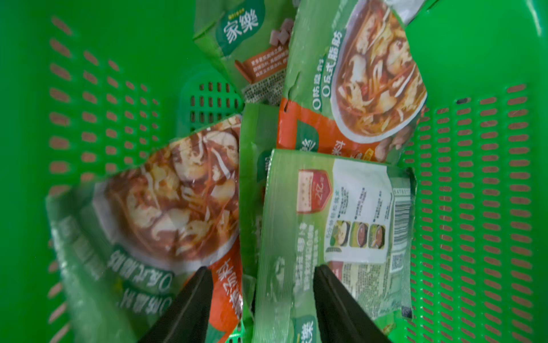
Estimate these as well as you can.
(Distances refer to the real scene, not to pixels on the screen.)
**Can you estimate how far point (109, 228) is from point (441, 273)? Use a full sentence.**
The vector from point (441, 273) to point (109, 228) has a length of 8.8 inches.

**Could you check which is nearer to the camera, the green basket at (103, 103) or the condiment packets at (341, 213)? Use a full sentence.**
Measured from the camera, the closer of the green basket at (103, 103) and the condiment packets at (341, 213) is the green basket.

**Give me the depth of the soup-picture pouch at (177, 202). Use a full sentence.**
The soup-picture pouch at (177, 202) appears at a camera distance of 4.0 inches.

**The condiment packets at (341, 213) to the green basket at (103, 103), how far? Use a full sentence.**
Going straight from the condiment packets at (341, 213) to the green basket at (103, 103) covers 5.4 inches.

**Compute the depth difference, point (172, 48) minus point (109, 228). Use a full sentence.**
From the viewpoint, point (172, 48) is farther than point (109, 228) by approximately 1.6 inches.

**Quick one: depth of point (441, 273)? Tell me briefly.**
Point (441, 273) lies at roughly 6.0 inches from the camera.

